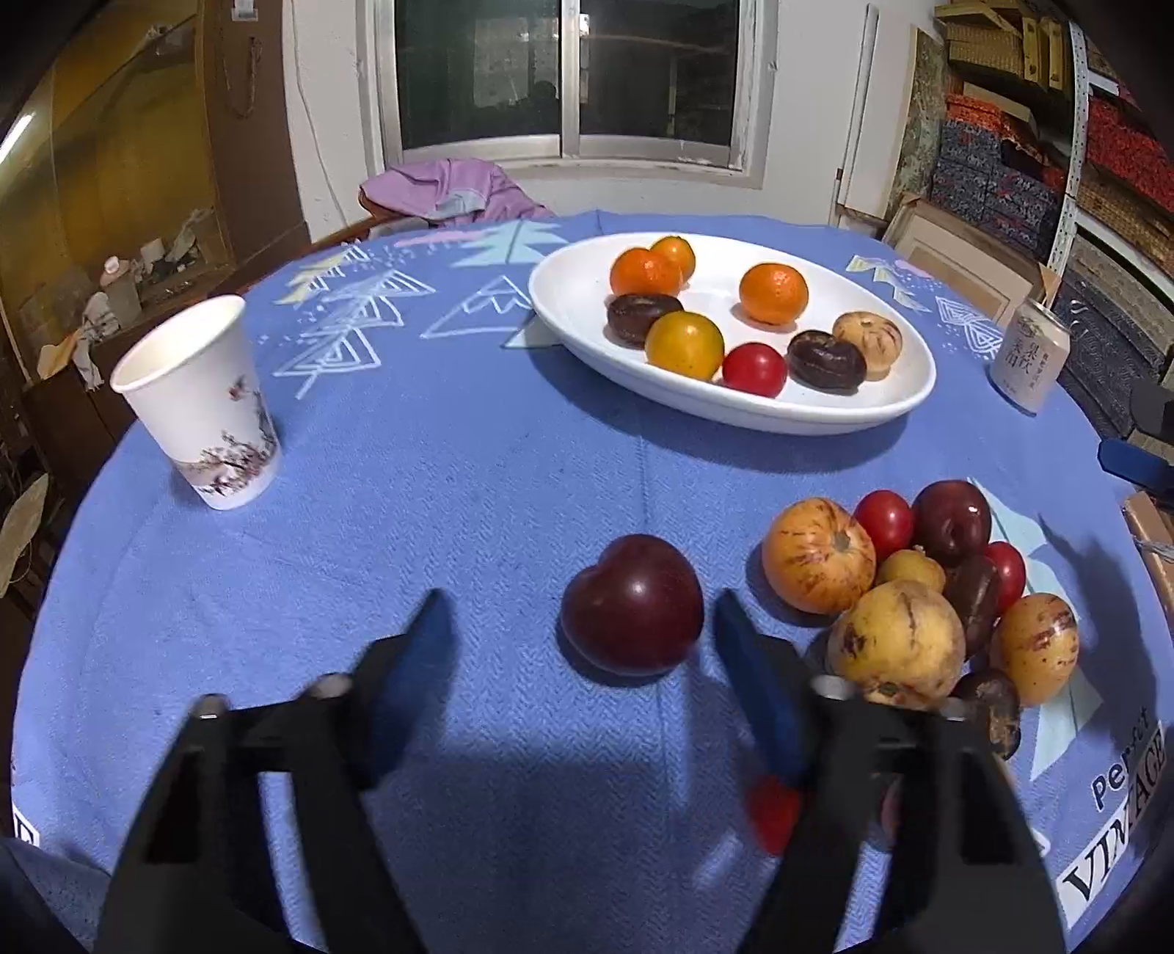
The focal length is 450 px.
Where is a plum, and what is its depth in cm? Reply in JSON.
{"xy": [632, 605], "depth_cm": 10.6}
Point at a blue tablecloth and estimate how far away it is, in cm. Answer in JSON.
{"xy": [476, 455], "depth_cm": 19.3}
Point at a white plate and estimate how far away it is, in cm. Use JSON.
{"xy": [580, 307], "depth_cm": 26.7}
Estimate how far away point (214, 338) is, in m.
0.123
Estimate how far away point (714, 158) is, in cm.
112.5
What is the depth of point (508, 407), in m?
0.217
